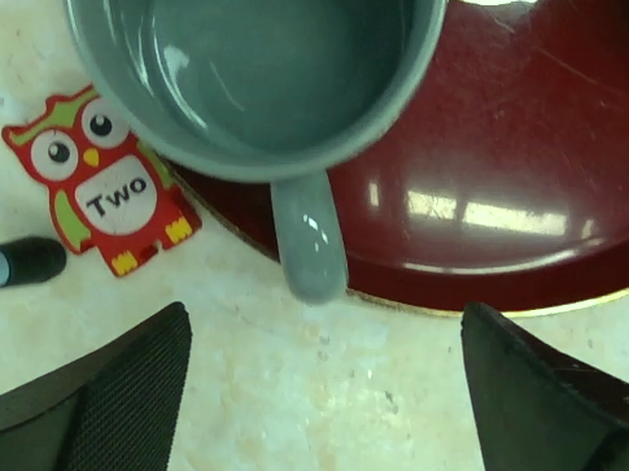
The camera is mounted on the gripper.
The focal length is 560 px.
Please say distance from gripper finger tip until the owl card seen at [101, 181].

I'd put it at 11.0 cm.

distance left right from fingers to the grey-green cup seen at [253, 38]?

Looks like 2.6 cm left.

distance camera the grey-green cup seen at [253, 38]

20.2 cm or so.

